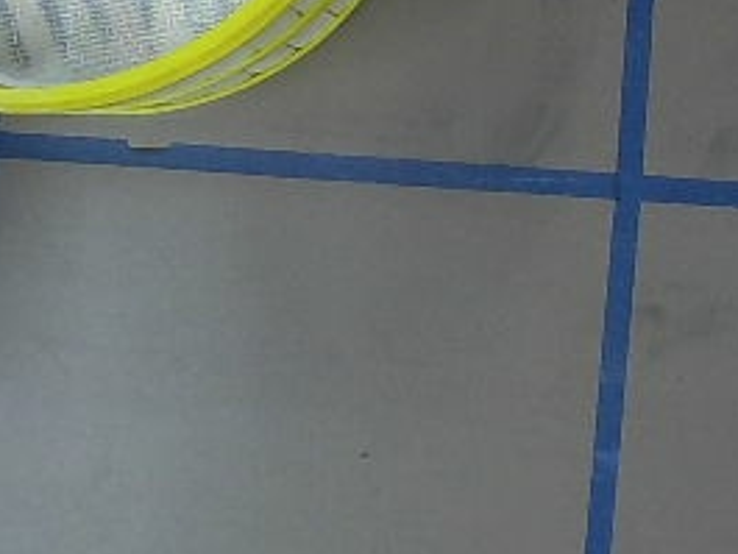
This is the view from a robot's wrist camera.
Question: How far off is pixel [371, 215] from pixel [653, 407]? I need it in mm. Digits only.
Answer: 130

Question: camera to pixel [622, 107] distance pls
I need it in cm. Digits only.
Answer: 47.4

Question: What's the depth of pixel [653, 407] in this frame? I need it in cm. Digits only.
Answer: 48.9

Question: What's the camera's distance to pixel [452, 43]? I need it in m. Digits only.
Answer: 0.476

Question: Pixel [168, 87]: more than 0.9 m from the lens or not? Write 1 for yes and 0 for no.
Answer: 0

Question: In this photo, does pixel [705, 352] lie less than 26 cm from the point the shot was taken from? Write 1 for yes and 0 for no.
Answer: 0

